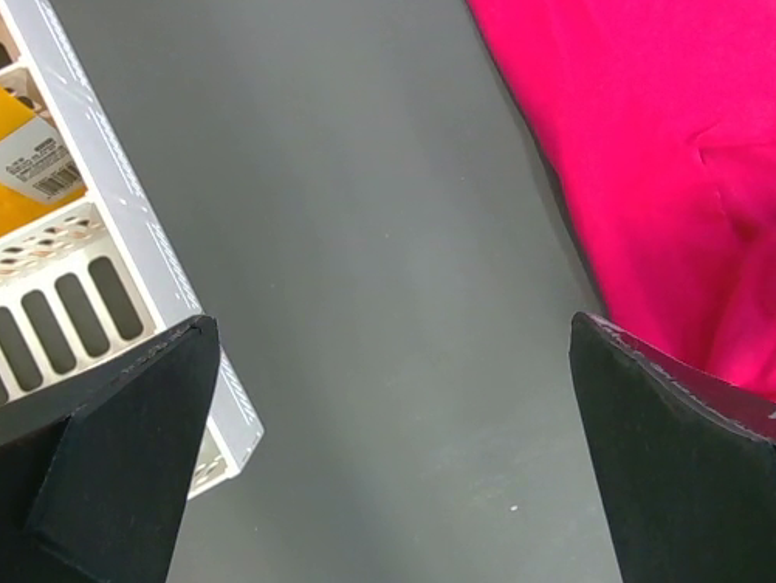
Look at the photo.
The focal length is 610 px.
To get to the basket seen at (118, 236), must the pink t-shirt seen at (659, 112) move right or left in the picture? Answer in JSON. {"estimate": "left"}
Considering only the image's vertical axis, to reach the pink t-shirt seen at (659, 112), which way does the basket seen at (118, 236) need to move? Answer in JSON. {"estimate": "up"}
